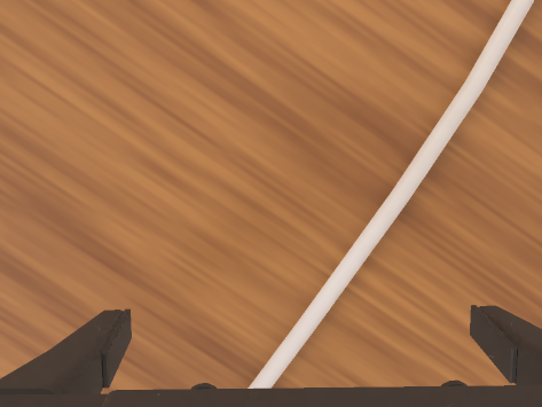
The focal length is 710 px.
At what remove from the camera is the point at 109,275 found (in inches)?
6.63

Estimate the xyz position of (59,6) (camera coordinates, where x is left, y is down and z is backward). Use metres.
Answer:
(0.047, -0.044, -0.158)

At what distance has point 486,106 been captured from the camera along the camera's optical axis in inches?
6.54

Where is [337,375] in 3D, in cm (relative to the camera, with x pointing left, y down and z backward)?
(-1.6, 4.2, -17.5)

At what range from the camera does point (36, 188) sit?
6.46 inches

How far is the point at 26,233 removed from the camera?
166 mm

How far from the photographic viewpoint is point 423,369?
0.578 feet

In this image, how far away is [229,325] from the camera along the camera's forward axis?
0.172 m

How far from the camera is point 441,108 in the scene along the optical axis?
0.166 meters

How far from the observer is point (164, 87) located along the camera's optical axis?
16.2 centimetres

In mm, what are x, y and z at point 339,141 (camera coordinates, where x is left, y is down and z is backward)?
(-16, -14, -166)

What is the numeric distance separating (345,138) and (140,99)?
48mm

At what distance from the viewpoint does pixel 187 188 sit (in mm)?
166
